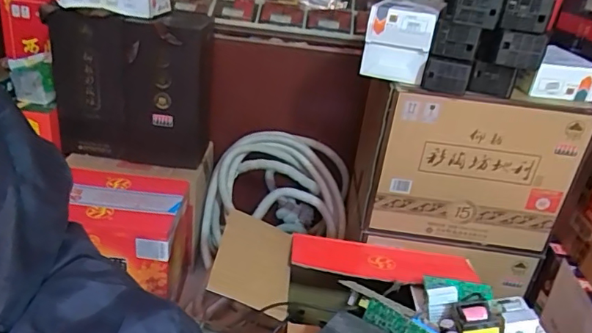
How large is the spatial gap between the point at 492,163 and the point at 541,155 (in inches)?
3.43

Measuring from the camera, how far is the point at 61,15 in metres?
1.136

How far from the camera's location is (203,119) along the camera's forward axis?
1.381 metres

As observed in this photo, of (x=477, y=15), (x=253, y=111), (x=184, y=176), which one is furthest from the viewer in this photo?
(x=253, y=111)

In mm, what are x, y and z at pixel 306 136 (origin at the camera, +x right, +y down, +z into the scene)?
(26, -81, 1438)

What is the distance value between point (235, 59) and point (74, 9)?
0.402 m

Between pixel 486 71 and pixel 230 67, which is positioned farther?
pixel 230 67

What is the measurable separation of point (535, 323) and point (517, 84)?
18.87 inches

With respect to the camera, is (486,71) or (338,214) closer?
(486,71)

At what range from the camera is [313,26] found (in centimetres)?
133.9

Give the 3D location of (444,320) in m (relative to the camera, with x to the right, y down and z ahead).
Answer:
(0.213, 0.224, 0.733)

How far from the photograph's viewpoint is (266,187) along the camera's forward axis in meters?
1.453

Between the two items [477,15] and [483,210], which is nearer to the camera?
[477,15]

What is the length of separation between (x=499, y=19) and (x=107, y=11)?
793mm

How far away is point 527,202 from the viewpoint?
3.380ft

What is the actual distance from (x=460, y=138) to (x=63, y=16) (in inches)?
35.10

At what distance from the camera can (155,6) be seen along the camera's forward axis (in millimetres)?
1157

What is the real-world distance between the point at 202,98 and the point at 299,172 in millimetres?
321

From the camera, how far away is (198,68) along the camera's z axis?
121.1 cm

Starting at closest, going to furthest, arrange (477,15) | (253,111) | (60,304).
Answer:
1. (60,304)
2. (477,15)
3. (253,111)

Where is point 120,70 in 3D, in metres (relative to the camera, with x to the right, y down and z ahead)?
(-0.407, -0.221, 1.173)

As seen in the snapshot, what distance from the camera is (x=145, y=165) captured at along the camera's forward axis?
1.274 meters

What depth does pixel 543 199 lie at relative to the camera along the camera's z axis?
102.7 centimetres
